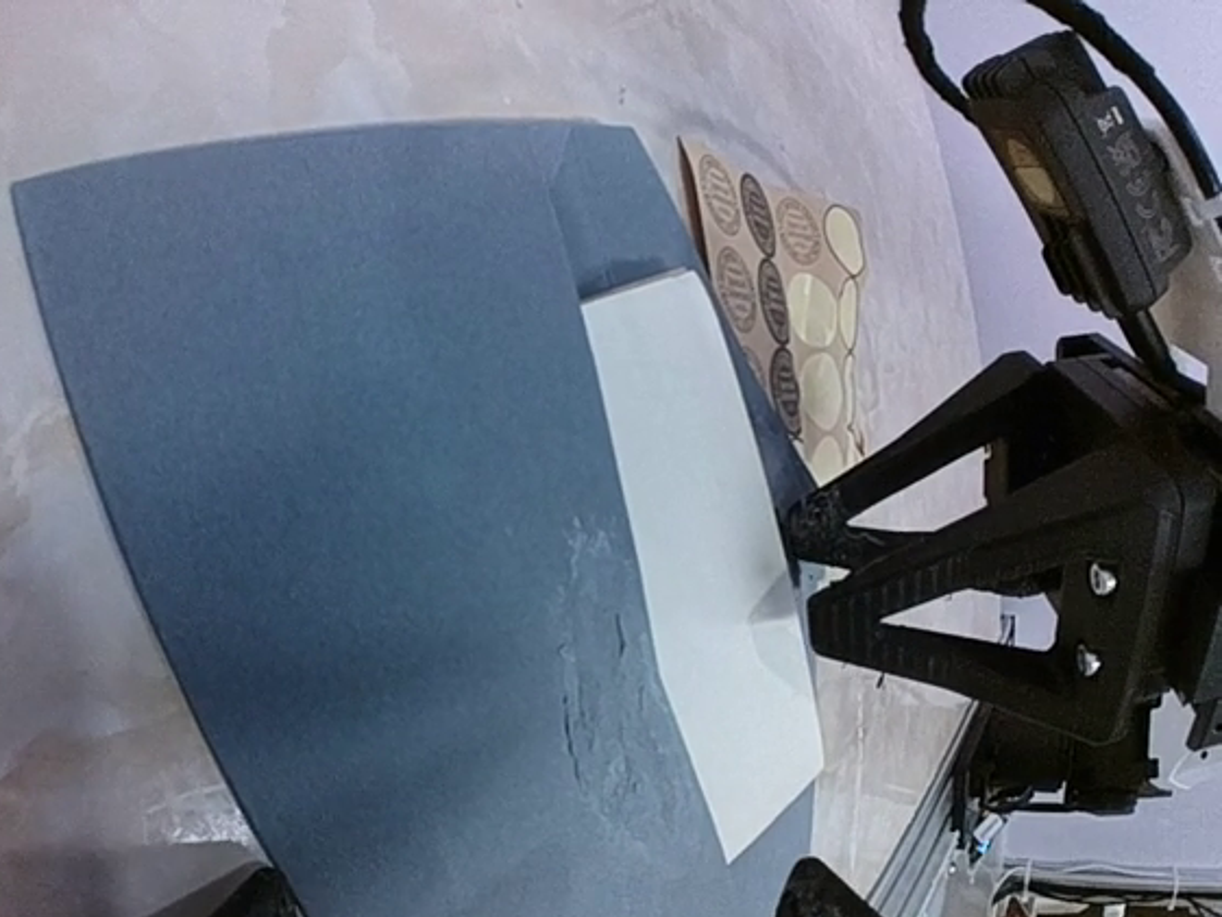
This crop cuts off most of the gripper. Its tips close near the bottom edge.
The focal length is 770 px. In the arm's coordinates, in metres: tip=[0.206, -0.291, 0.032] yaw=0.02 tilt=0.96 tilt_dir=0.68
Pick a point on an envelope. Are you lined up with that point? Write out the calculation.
Envelope: at (327, 545)
Spot straight below the gripper: (405, 858)
Gap right in the picture ≈ -0.013 m
Gap up in the picture ≈ 0.048 m
Picture right, in the arm's axes = (cos(yaw), sin(yaw)) = (cos(0.02), sin(0.02)) = (1.000, 0.020)
Picture up, in the arm's axes = (-sin(yaw), cos(yaw)) = (-0.020, 1.000)
Move = gap right × picture right + gap up × picture up = -0.013 × (1.000, 0.020) + 0.048 × (-0.020, 1.000) = (-0.014, 0.048) m
New position = tip + move = (0.206, -0.291) + (-0.014, 0.048) = (0.192, -0.243) m
Length of the move = √((-0.014)² + 0.048²) = 0.050 m
Lined up (within 0.02 m)? 0.050 ≥ 0.02, so no
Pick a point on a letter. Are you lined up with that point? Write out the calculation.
Letter: at (698, 567)
Spot straight below the gripper: (405, 858)
Gap right in the picture ≈ 0.082 m
Gap up in the picture ≈ 0.045 m
Picture right, in the arm's axes = (cos(yaw), sin(yaw)) = (cos(0.02), sin(0.02)) = (1.000, 0.020)
Picture up, in the arm's axes = (-sin(yaw), cos(yaw)) = (-0.020, 1.000)
Move = gap right × picture right + gap up × picture up = 0.082 × (1.000, 0.020) + 0.045 × (-0.020, 1.000) = (0.081, 0.047) m
New position = tip + move = (0.206, -0.291) + (0.081, 0.047) = (0.287, -0.244) m
Length of the move = √(0.081² + 0.047²) = 0.094 m
Lined up (within 0.02 m)? 0.094 ≥ 0.02, so no
